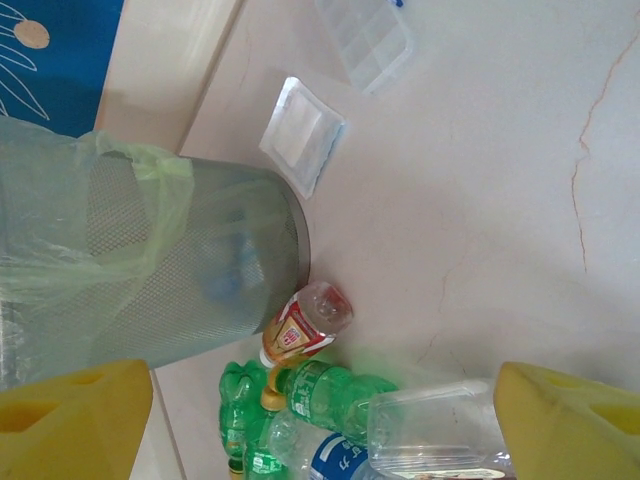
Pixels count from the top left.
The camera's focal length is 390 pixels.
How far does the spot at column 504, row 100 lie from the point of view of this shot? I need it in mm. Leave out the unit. 284
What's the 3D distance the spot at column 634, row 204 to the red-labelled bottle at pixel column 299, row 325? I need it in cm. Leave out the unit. 27.1
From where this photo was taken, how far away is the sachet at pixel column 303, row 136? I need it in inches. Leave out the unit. 17.3
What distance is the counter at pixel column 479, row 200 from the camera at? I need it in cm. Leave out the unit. 30.2
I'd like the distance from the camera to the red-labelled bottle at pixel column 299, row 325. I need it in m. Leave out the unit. 0.375
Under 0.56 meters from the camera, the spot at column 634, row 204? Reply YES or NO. YES
